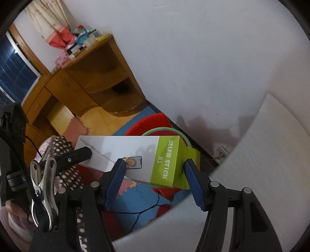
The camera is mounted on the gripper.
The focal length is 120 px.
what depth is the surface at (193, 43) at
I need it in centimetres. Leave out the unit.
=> 23.4
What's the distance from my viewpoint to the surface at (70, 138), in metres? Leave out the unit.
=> 1.367
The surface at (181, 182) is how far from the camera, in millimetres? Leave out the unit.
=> 103
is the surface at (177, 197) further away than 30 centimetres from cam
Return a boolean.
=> true
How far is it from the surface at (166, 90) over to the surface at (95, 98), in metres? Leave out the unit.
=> 0.905
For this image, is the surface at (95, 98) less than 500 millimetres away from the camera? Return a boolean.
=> false
